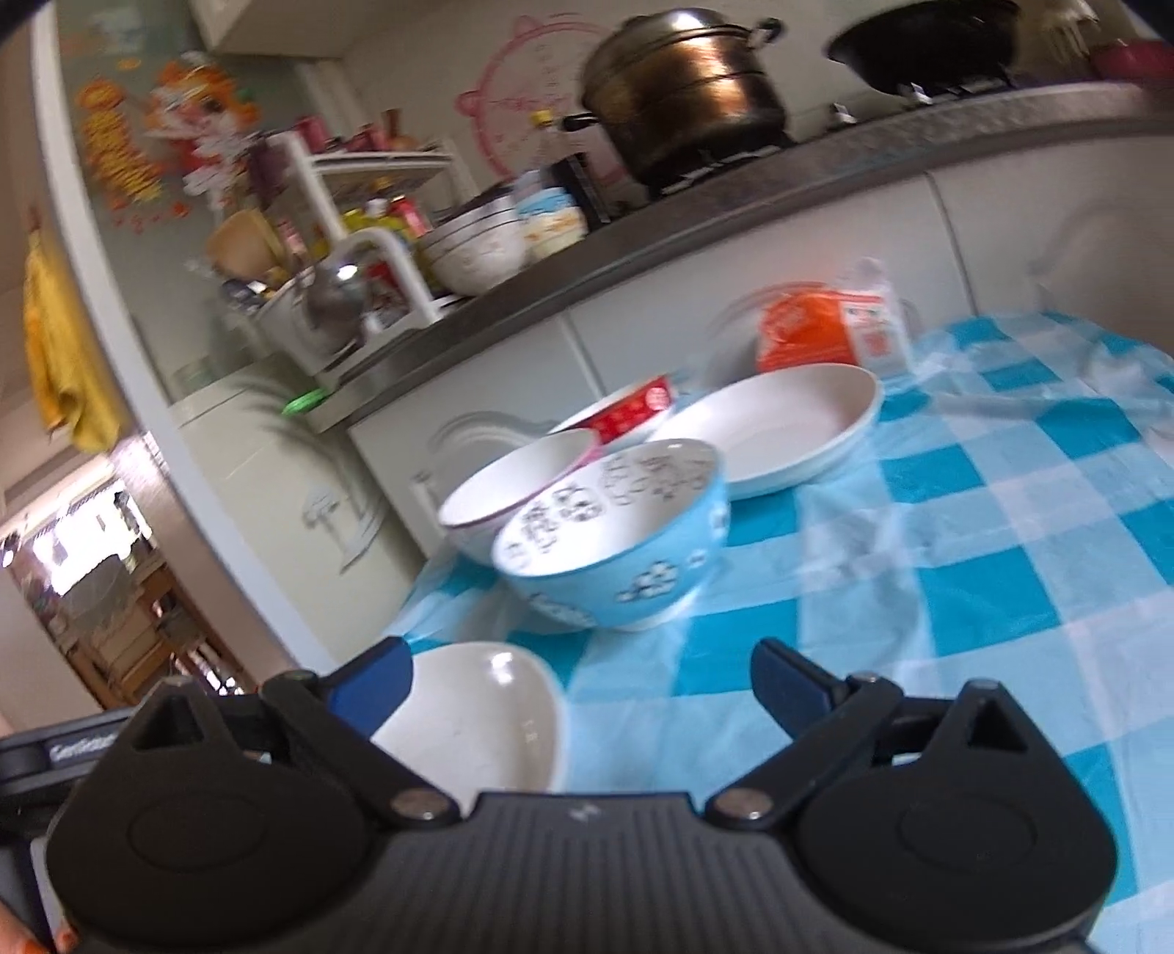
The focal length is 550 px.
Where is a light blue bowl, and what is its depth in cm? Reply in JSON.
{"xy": [588, 538], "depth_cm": 30.0}
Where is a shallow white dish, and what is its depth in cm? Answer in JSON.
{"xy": [784, 425], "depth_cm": 37.4}
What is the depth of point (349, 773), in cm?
6.0
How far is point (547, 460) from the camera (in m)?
0.403
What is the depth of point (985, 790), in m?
0.048
